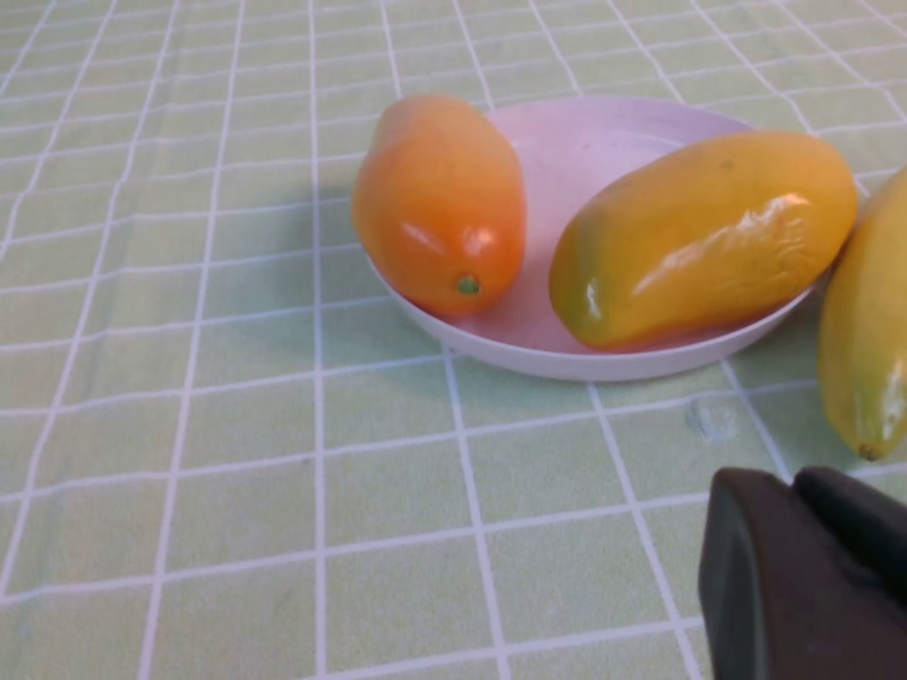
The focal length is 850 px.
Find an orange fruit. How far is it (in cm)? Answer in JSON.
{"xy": [441, 200], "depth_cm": 28.5}
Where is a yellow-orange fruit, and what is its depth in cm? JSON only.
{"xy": [703, 233], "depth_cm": 27.0}
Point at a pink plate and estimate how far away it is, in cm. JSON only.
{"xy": [594, 133], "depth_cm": 40.5}
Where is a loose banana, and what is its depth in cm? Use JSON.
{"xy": [866, 342], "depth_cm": 24.5}
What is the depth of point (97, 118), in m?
0.488
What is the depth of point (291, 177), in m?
0.420
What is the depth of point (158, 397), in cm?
31.2
